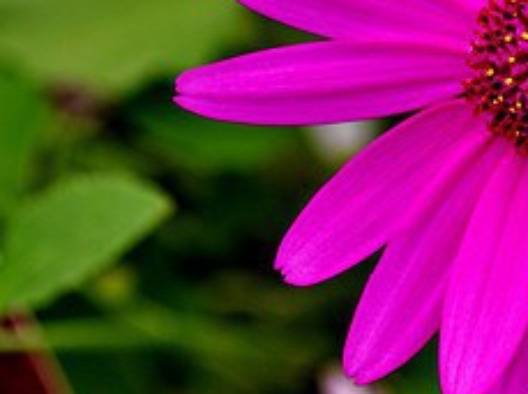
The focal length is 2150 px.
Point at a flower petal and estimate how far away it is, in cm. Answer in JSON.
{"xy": [321, 84], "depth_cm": 15.1}
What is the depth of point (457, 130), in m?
0.16
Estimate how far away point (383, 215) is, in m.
0.15
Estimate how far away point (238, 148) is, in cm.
21.9
